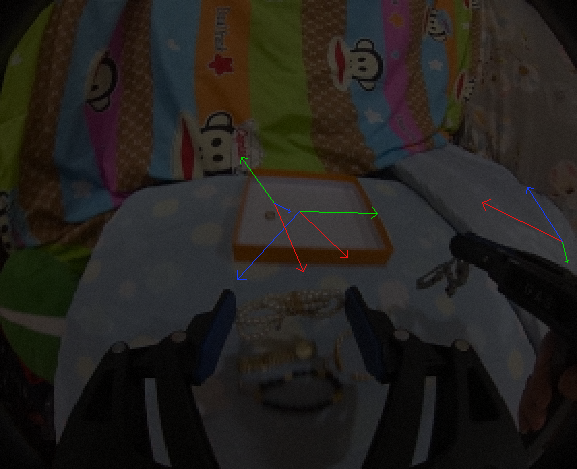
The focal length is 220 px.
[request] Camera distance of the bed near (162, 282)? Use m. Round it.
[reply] 0.24 metres
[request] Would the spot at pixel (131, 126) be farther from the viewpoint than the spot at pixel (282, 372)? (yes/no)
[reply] yes
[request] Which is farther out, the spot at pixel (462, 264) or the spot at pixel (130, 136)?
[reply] the spot at pixel (130, 136)
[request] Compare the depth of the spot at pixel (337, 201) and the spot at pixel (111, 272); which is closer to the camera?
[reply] the spot at pixel (111, 272)
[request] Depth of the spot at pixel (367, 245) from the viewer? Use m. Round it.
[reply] 0.32 metres
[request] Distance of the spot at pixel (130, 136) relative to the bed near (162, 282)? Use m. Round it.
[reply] 0.42 metres
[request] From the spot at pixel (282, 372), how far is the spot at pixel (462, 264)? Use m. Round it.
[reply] 0.19 metres
